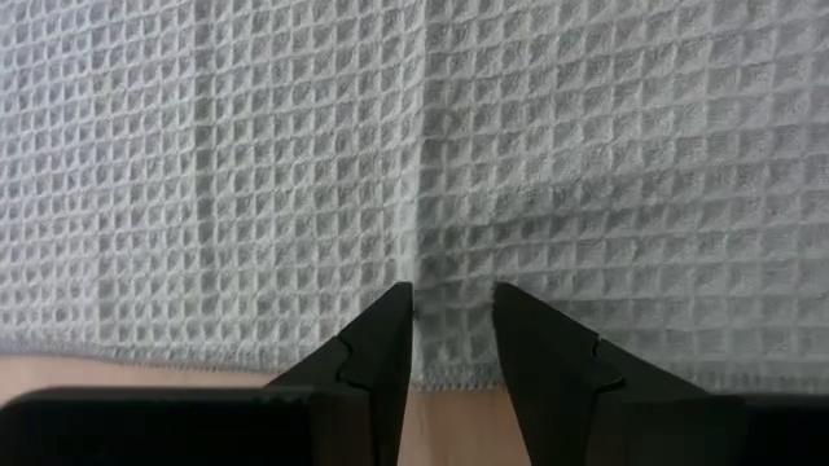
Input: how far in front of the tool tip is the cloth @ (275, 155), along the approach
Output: about 28 millimeters
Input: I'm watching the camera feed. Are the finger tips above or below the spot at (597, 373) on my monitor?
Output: above
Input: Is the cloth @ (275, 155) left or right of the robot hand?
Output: left
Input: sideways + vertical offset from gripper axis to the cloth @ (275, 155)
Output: left by 52 millimeters and up by 35 millimeters
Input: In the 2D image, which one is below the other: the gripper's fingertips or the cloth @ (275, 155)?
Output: the gripper's fingertips
